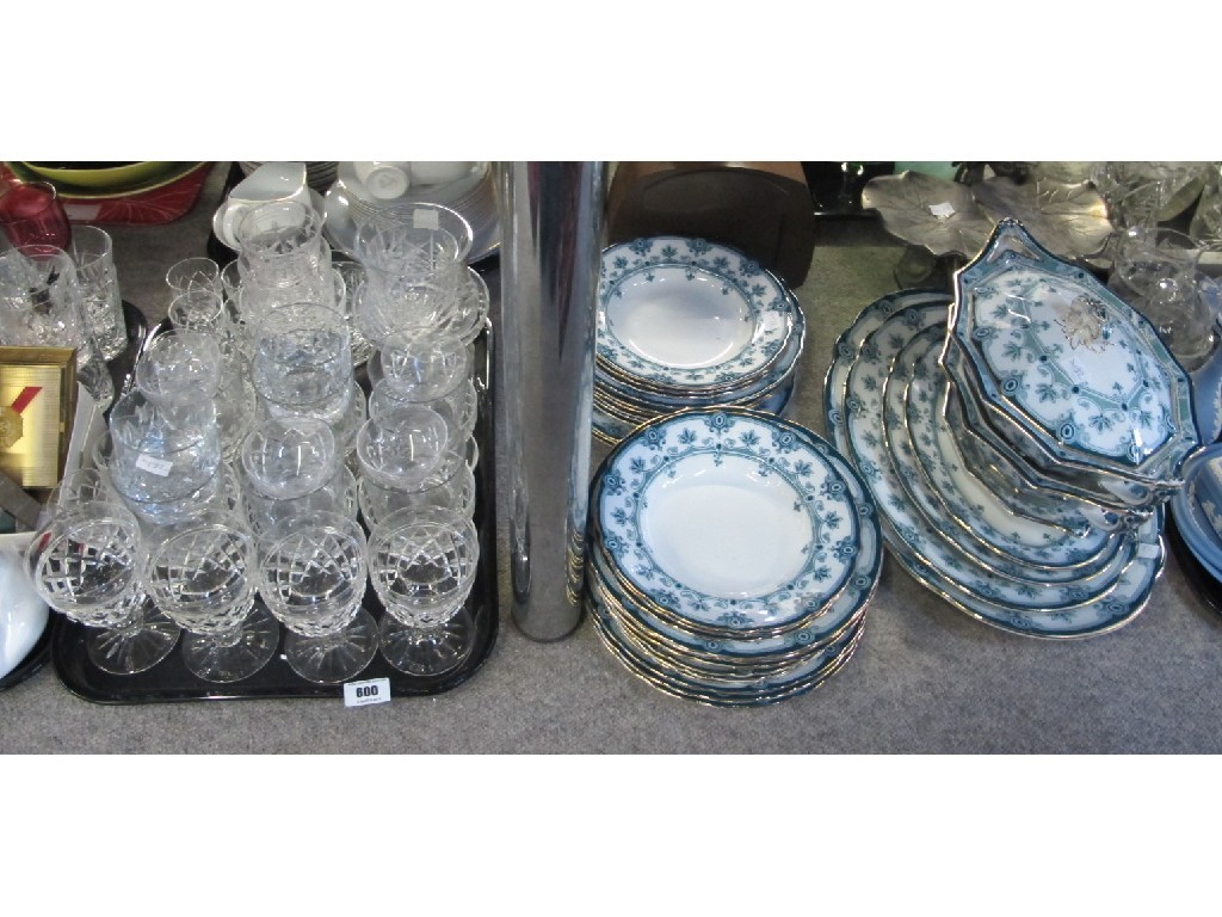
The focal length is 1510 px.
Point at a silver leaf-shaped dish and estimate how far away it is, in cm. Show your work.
Pixel: (1051, 213)
Endpoints: (971, 186), (1111, 234)
Size in pixels = sqrt((1111 - 971)^2 + (234 - 186)^2) = 148 px
Actual size ≈ 15.9 cm
Distance from the camera = focal length * actual size / size in pixels = 1510 * 15.9 / 148 = 162.2 cm
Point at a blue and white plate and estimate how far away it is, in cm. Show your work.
Pixel: (927, 533)
Endpoints: (832, 362), (1081, 633)
Size in pixels = sqrt((1081 - 832)^2 + (633 - 362)^2) = 368 px
Actual size ≈ 34.2 cm
Distance from the camera = focal length * actual size / size in pixels = 1510 * 34.2 / 368 = 140.3 cm
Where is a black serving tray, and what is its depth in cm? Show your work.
Pixel: (278, 668)
Endpoints: (92, 701), (495, 528)
Size in pixels = sqrt((495 - 92)^2 + (701 - 528)^2) = 439 px
Actual size ≈ 38.7 cm
Distance from the camera = focal length * actual size / size in pixels = 1510 * 38.7 / 439 = 133.1 cm
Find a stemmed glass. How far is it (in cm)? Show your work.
Pixel: (99, 574)
Endpoints: (62, 481), (139, 670)
Size in pixels = sqrt((139 - 62)^2 + (670 - 481)^2) = 204 px
Actual size ≈ 17.6 cm
Distance from the camera = focal length * actual size / size in pixels = 1510 * 17.6 / 204 = 130.3 cm
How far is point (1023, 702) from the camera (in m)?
1.358
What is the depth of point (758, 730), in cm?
133.0
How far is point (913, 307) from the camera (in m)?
1.543
